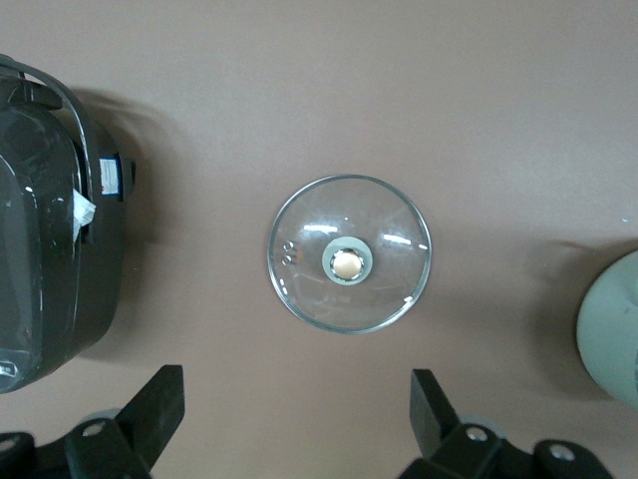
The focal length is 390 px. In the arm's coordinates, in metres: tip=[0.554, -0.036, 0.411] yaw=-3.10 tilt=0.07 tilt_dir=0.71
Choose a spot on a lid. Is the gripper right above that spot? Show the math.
Lid: pixel (351, 248)
Spot straight below the gripper: (330, 252)
Offset right in the image ≈ 0.028 m
Offset up in the image ≈ 0.006 m
Image right, in the arm's axes = (cos(yaw), sin(yaw)) = (cos(-3.10), sin(-3.10)) = (-0.999, -0.042)
Image up, in the arm's axes = (-sin(yaw), cos(yaw)) = (0.042, -0.999)
Move = offset right × image right + offset up × image up = 0.028 × (-0.999, -0.042) + 0.006 × (0.042, -0.999) = (-0.028, -0.007) m
Goal = tip + move = (0.554, -0.036) + (-0.028, -0.007) = (0.526, -0.043) m
Length of the move = √((-0.028)² + (-0.007)²) = 0.029 m
Lined up (within 0.02 m)? 0.029 ≥ 0.02, so no
